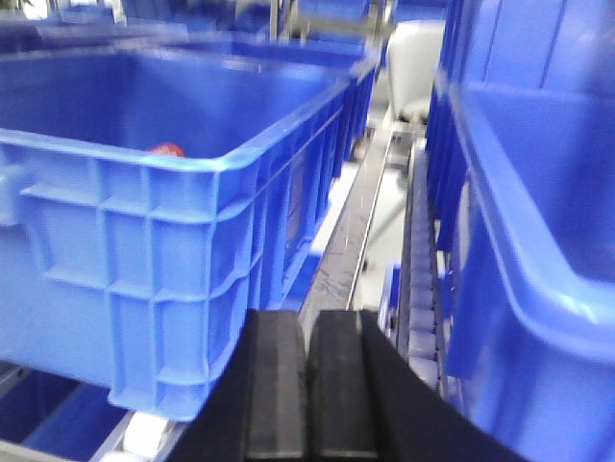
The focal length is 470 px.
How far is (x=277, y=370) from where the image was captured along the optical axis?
0.091 metres

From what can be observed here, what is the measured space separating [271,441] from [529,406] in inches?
5.52

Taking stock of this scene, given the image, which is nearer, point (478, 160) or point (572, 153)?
point (478, 160)

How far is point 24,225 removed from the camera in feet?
0.816

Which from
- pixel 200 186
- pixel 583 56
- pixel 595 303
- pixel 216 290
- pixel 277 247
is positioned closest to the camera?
pixel 595 303

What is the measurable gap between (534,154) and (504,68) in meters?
0.103

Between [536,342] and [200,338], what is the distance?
172mm

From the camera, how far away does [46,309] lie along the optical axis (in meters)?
0.277

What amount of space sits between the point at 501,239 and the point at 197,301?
0.154m

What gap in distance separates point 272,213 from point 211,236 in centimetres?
9.6

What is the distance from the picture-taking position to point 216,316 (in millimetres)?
270

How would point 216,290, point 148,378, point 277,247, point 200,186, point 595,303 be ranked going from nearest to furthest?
point 595,303
point 200,186
point 216,290
point 148,378
point 277,247

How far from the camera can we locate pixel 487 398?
223mm

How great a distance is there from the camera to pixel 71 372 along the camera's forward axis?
0.969 feet

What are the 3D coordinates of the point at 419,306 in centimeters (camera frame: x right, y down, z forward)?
(10.2, 8.5, 43.7)

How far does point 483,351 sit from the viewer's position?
23.5cm

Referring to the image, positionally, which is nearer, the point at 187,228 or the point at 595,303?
the point at 595,303

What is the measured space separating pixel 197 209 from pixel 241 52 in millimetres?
842

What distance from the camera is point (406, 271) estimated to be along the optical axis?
20.04 inches

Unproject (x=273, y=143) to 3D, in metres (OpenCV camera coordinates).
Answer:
(-0.020, -0.041, 0.275)

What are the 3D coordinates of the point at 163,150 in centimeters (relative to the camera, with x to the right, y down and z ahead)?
(-19.0, -8.3, 62.4)

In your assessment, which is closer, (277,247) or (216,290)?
(216,290)

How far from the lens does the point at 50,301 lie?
27.3 cm
